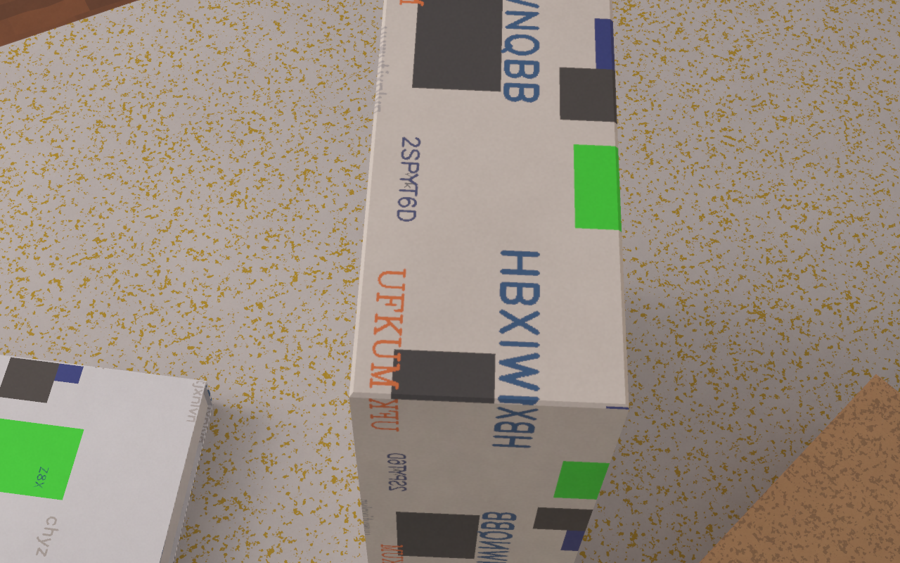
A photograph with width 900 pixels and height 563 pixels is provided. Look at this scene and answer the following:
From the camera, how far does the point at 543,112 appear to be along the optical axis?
0.912 feet

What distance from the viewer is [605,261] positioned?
25.8cm

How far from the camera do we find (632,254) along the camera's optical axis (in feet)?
1.993

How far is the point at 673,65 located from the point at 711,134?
5.0 cm

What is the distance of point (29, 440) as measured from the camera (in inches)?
20.62

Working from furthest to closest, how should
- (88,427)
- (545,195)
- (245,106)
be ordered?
1. (245,106)
2. (88,427)
3. (545,195)

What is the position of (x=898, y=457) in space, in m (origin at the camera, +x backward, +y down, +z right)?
(-0.491, 0.072, 0.182)

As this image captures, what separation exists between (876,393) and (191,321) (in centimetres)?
31.3

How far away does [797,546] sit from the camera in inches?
18.54

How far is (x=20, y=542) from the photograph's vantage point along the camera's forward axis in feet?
1.643

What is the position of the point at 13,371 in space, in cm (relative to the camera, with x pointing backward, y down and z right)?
(-54.0, 4.0, -19.5)

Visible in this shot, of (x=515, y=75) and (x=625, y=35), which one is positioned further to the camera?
(x=625, y=35)

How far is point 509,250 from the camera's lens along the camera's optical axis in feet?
0.849

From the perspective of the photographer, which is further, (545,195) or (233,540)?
(233,540)

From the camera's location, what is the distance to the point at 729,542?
0.471 m

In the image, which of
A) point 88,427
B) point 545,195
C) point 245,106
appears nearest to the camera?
point 545,195

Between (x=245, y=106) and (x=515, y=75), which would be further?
(x=245, y=106)

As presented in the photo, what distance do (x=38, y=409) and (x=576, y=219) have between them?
0.347m

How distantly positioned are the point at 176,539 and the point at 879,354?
340 mm

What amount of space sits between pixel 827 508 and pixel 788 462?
2.90 inches

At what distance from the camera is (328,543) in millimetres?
528

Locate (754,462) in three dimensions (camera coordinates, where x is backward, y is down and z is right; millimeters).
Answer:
(-552, 83, 139)

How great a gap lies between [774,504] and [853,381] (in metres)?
0.121
